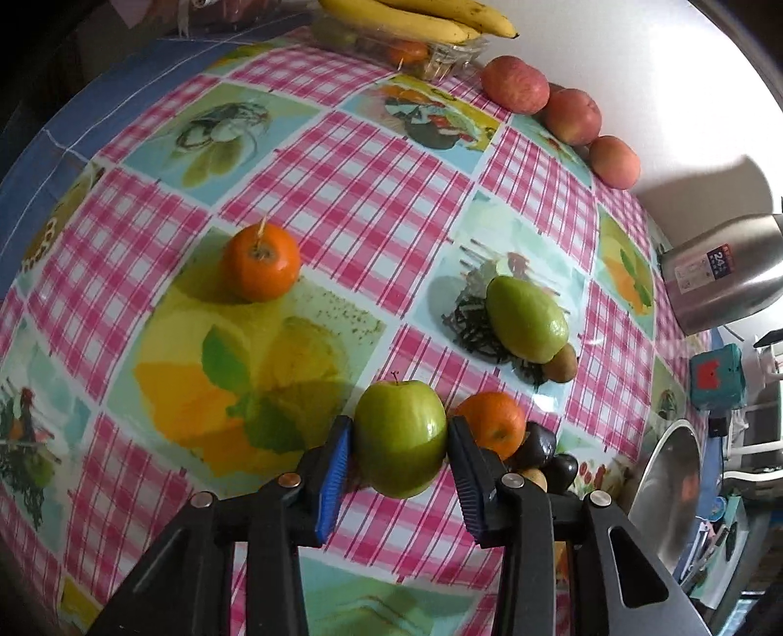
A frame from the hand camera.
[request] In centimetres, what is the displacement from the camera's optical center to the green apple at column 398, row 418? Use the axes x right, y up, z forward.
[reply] (0.0, -2.5, 10.1)
